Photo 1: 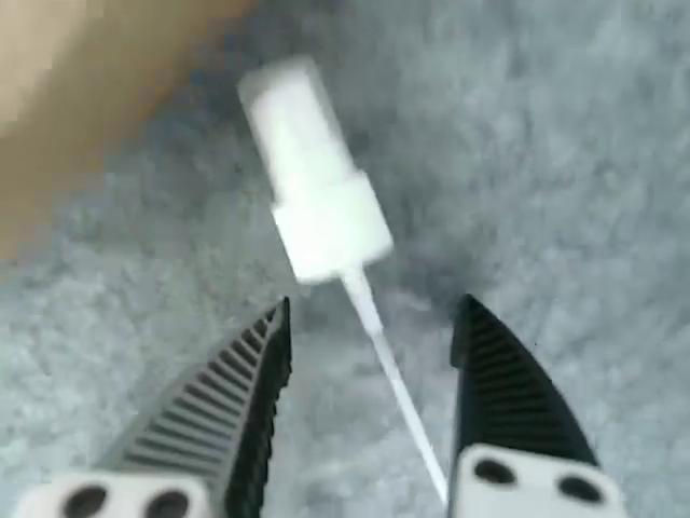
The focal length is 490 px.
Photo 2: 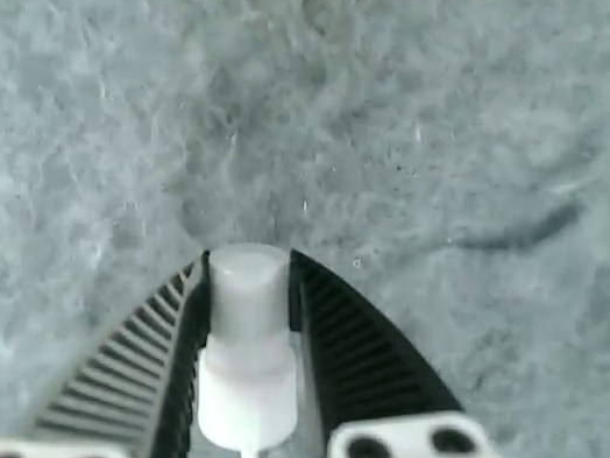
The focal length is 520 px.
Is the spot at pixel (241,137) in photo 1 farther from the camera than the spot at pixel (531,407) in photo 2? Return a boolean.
False

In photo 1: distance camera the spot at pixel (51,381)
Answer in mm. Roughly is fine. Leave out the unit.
150

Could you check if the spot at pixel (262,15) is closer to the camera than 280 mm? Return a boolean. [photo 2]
True

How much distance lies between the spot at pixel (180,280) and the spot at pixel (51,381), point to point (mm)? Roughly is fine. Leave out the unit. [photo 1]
54

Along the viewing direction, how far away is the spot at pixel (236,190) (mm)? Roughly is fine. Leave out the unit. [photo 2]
164

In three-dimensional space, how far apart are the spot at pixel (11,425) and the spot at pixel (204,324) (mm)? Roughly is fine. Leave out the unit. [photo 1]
74

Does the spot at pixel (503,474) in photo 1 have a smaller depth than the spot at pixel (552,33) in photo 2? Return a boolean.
True

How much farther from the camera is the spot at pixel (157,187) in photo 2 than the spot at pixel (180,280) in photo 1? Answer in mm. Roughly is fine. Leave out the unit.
23

